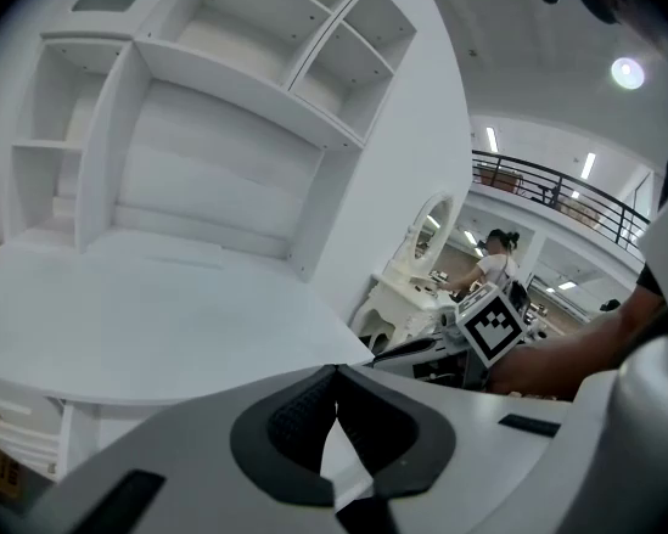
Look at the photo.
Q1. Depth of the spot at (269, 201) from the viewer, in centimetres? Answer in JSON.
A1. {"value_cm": 69.1}

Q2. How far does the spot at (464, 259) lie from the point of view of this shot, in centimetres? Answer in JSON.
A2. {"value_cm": 555.5}

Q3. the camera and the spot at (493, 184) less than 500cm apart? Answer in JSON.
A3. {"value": true}

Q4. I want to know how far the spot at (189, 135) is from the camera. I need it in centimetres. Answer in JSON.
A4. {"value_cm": 43.4}

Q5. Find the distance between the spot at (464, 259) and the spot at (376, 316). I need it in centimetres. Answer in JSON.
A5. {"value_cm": 581.2}

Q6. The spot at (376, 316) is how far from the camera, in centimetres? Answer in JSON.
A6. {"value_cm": 149.7}

